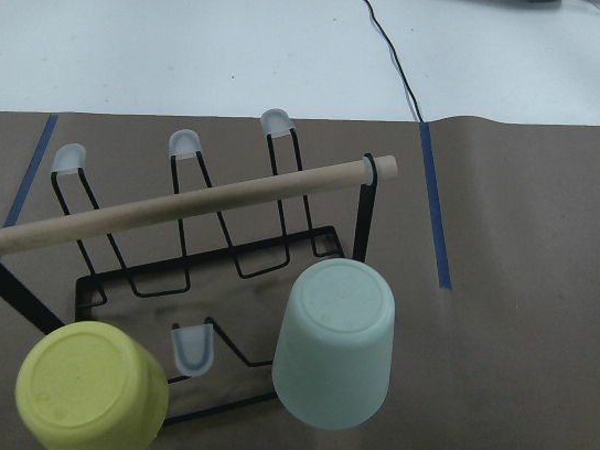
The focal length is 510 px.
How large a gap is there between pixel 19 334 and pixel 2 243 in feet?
0.635

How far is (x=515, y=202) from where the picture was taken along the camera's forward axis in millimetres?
495

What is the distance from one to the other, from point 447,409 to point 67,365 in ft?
0.906

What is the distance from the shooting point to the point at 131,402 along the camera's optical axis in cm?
25.5

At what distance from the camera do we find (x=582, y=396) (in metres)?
0.399

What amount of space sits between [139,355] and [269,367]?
16.1 centimetres

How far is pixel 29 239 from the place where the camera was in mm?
270

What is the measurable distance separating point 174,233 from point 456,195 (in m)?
0.272

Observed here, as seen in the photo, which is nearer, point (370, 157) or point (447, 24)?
point (370, 157)

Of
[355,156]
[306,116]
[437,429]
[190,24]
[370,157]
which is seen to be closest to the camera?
[370,157]

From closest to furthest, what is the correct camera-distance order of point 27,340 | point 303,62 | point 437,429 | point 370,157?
point 370,157, point 437,429, point 27,340, point 303,62

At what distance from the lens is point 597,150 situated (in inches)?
20.83

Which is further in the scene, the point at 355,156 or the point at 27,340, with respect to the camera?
the point at 355,156

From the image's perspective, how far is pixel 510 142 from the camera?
53.5cm

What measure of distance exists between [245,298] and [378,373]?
0.178 m

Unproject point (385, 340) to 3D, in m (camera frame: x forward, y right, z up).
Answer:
(0.274, 0.046, -0.061)

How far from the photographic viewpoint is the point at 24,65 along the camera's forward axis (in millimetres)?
756

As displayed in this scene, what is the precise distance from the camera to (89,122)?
554 millimetres

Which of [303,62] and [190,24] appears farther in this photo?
[190,24]

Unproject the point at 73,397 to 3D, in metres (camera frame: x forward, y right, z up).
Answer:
(0.247, -0.108, -0.082)

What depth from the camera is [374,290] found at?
28.1cm

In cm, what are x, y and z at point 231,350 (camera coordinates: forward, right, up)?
(41.4, -5.5, -10.0)

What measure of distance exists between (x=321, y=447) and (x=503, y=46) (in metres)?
0.656
